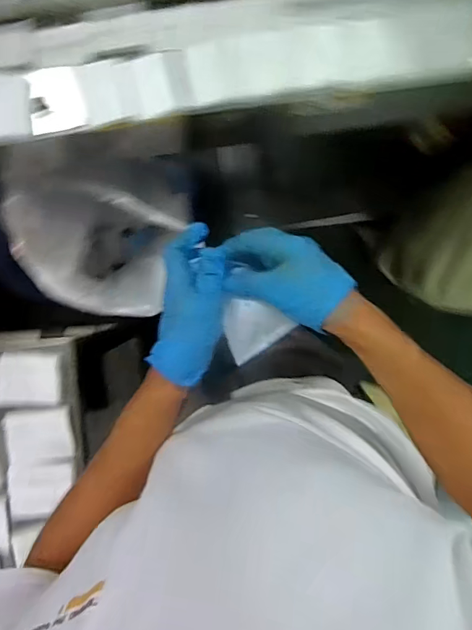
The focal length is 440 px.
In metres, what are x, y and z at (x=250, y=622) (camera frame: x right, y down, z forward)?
(0.006, 0.148, 0.228)

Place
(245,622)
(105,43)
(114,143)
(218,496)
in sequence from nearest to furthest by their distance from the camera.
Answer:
(245,622), (218,496), (105,43), (114,143)

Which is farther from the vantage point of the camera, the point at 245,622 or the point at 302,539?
the point at 302,539

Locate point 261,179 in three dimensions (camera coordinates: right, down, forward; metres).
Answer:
(0.084, -0.453, 1.430)

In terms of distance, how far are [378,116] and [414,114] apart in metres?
0.101

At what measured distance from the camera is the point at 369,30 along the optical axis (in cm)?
57.8

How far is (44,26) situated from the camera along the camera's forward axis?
2.074 feet

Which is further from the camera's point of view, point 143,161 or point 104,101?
point 143,161

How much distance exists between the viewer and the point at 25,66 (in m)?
0.624

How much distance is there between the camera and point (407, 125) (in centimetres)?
131.3

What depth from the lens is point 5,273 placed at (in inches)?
48.88

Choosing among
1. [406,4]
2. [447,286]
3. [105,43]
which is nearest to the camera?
[406,4]

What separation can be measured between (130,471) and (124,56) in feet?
1.782

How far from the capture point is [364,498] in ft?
0.981

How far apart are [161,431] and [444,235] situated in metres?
0.951

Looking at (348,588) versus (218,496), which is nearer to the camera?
(348,588)

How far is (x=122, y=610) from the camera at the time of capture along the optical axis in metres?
0.246

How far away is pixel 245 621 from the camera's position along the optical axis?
22.8cm

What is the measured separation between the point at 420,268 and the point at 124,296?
841mm

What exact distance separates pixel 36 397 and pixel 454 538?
511 mm

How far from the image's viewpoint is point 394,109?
1.294 metres

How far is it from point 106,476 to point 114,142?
0.657m

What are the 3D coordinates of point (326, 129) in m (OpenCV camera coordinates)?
(0.279, -0.577, 1.331)
